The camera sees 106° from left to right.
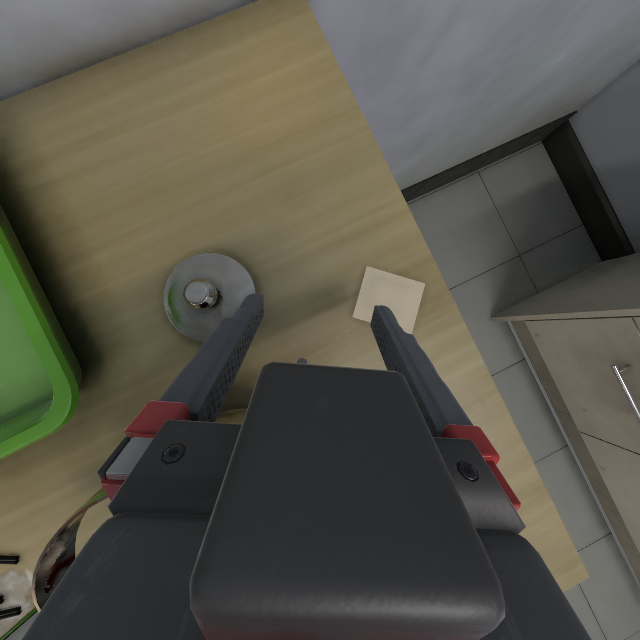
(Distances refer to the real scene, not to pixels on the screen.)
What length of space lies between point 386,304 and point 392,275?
2.9 cm

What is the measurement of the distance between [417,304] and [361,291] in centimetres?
5.4

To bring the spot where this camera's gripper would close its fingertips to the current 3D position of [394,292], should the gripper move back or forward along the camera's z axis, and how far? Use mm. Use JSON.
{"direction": "forward", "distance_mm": 52}

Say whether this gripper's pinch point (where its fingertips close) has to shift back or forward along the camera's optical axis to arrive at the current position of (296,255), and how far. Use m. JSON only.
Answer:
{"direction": "forward", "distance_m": 0.055}

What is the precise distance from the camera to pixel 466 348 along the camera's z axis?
0.23 metres

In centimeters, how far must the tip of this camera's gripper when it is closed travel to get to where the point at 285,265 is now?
7.6

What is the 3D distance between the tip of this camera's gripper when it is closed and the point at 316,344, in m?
0.06

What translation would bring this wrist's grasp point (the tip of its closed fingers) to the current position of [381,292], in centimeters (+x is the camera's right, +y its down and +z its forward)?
(5.8, -1.9, 5.2)

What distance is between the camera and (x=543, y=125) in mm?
904

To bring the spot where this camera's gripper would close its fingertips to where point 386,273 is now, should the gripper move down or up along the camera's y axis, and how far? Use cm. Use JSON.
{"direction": "up", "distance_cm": 3.7}

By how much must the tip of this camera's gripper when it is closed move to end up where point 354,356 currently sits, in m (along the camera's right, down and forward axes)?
(0.033, 0.041, 0.053)

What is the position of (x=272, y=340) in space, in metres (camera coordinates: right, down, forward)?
(-0.044, 0.019, 0.219)

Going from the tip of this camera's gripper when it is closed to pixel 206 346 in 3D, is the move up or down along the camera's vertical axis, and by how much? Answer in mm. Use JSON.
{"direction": "down", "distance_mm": 18}

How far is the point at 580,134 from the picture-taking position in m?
0.93

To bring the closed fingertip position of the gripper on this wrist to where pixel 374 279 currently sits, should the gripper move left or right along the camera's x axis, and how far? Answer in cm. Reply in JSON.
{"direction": "right", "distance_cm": 5.2}

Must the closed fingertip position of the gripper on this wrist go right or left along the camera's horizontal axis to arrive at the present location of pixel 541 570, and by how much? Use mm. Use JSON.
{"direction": "right", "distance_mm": 39}

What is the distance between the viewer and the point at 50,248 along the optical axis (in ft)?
0.70

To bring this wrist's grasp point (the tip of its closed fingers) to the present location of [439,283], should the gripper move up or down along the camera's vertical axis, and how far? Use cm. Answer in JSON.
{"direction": "up", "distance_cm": 2.8}

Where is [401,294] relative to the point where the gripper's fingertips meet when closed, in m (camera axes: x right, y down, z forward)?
(0.077, -0.017, 0.052)

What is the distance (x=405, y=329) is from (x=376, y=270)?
6.2 cm
